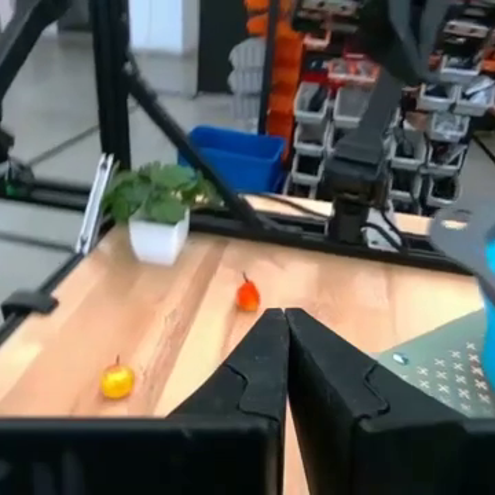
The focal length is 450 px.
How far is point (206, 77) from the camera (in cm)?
445.0
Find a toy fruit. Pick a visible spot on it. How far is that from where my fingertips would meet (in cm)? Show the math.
Where the fingertips would meet: pixel (281, 326), depth ≈ 10.9 cm
Toy fruit: pixel (118, 377), depth ≈ 41.2 cm
Forward = object depth - fingertip depth = 41.2 - 10.9 = 30.3 cm
Right of the fingertips ≈ -12.2 cm
Down from the fingertips ≈ 9.9 cm
Total distance = √(forward² + right² + down²) = √(30.3² + (-12.2)² + 9.9²) = 34.1 cm
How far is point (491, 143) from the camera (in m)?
3.941
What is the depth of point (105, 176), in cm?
64.5
